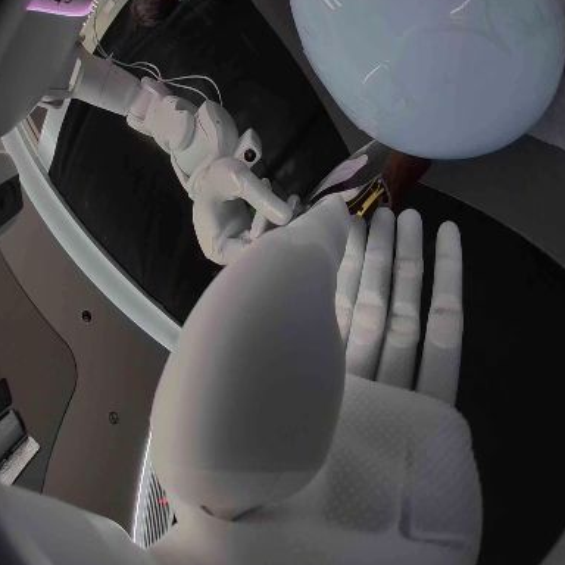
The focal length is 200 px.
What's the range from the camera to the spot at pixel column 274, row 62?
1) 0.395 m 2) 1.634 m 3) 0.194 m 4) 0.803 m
4
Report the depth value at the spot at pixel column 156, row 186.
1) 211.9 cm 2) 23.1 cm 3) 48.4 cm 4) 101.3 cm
4
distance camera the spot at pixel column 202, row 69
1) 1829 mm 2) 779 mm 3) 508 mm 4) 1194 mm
2
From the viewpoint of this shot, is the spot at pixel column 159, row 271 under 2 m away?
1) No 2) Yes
2
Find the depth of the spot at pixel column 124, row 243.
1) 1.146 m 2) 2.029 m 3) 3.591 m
1
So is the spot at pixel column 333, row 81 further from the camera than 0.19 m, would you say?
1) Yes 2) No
2
